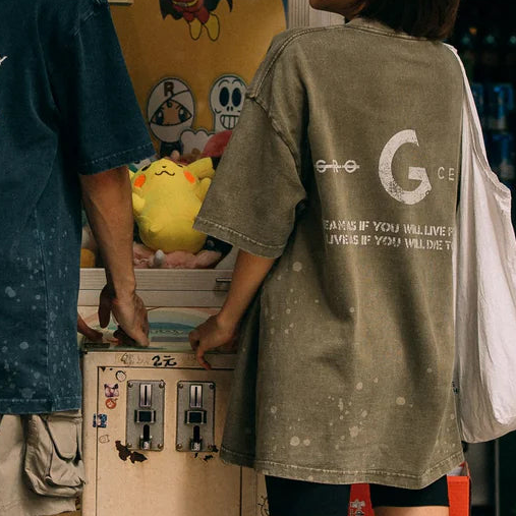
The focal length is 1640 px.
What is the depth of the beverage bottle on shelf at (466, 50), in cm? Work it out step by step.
Edge pixels: (473, 26), (470, 80)
Actual size ≈ 22.7 cm
Size in the image = √((473 - 470)² + (80 - 26)²) = 54 px
Distance = focal length · actual size / size in the image = 1640 · 22.7 / 54 = 689.4 cm
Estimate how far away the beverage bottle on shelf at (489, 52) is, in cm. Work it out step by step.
Edge pixels: (490, 22), (488, 82)
Actual size ≈ 25.2 cm
Size in the image = √((490 - 488)² + (82 - 22)²) = 60 px
Distance = focal length · actual size / size in the image = 1640 · 25.2 / 60 = 688.8 cm
